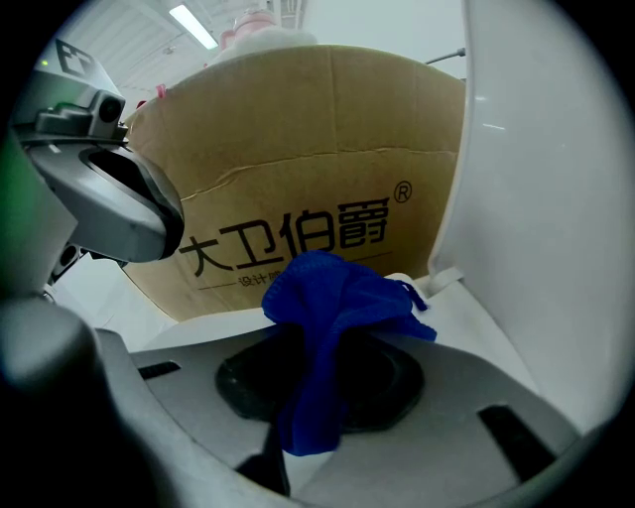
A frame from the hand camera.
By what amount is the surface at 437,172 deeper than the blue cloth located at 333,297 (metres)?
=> It's 0.088 metres deeper.
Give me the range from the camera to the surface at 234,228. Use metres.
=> Approximately 0.197 metres.
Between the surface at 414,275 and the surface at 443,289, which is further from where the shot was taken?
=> The more distant is the surface at 414,275.
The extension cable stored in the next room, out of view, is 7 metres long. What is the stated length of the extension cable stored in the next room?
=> The extension cable is 7 metres long.
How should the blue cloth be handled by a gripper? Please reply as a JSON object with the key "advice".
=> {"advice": "Grip a bunched fold of the fabric firmly and lift it slowly, keeping loose edges from catching on nearby parts."}
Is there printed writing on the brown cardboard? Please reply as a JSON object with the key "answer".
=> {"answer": "yes"}
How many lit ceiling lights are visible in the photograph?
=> One ceiling light
